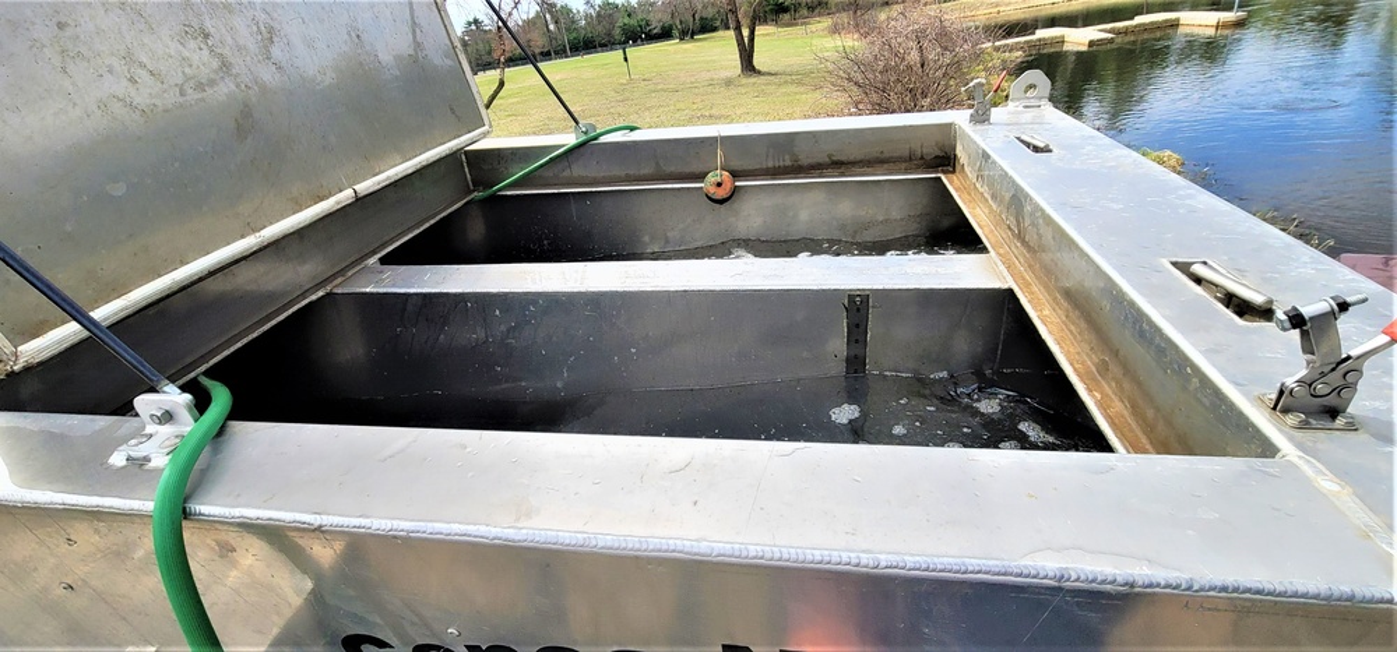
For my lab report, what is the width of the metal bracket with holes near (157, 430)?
~5.2 centimetres
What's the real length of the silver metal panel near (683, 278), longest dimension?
~87.6 centimetres
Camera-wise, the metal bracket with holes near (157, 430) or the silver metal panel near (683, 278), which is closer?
the metal bracket with holes
